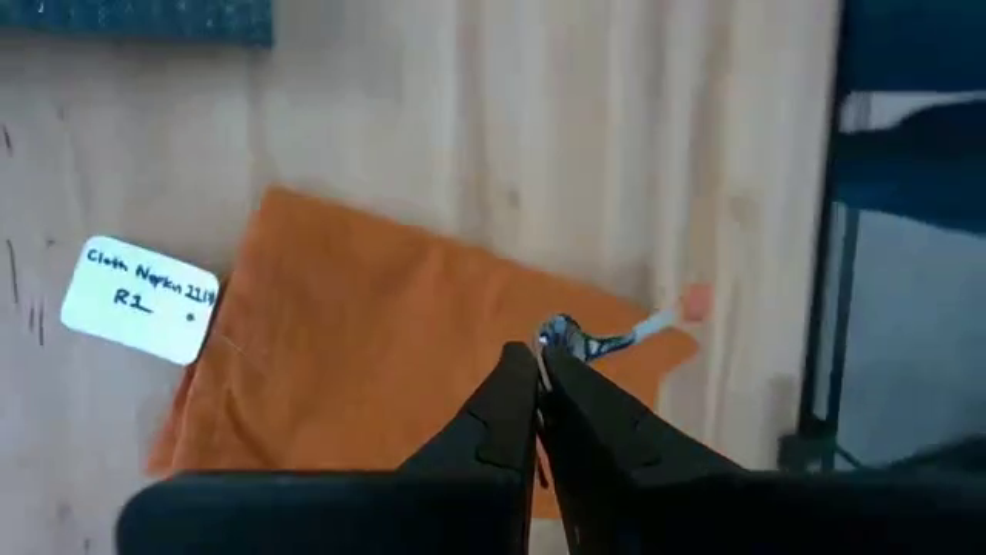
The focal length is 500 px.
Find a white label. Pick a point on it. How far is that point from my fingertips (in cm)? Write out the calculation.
Where the fingertips would meet: at (542, 369), depth ~ 11.0 cm
White label: at (142, 299), depth ~ 18.6 cm
Ahead = object depth - fingertip depth = 18.6 - 11.0 = 7.6 cm
Right of the fingertips ~ -14.4 cm
Down from the fingertips ~ -1.2 cm
Distance = sqrt(ahead**2 + right**2 + down**2) = sqrt(7.6**2 + (-14.4)**2 + (-1.2)**2) = 16.3 cm
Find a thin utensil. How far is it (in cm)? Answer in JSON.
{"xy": [652, 326], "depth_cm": 30.0}
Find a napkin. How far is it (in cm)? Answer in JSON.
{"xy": [370, 386], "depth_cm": 22.2}
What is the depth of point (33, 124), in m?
0.17
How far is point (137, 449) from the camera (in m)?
0.20
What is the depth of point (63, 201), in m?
0.18
